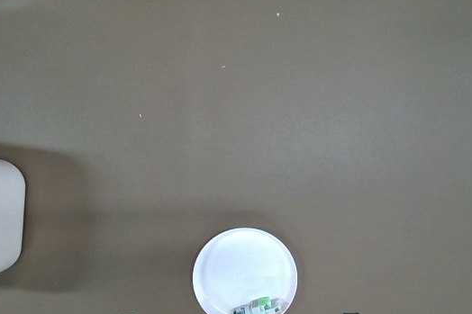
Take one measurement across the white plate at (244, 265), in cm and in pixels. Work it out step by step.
Physical size ≈ 18.4 cm
Opposite edges: (193, 278), (296, 278)
Size in pixels = 296 - 193 = 103 px
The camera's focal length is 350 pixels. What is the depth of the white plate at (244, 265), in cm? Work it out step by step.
Depth = focal length * physical size / size in pixels = 350 * 18.4 / 103 = 62.5 cm
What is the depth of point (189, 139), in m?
0.610
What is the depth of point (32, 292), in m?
0.628
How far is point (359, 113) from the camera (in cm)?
60.9
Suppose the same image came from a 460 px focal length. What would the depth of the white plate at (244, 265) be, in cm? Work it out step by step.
Depth = focal length * physical size / size in pixels = 460 * 18.4 / 103 = 82.2 cm
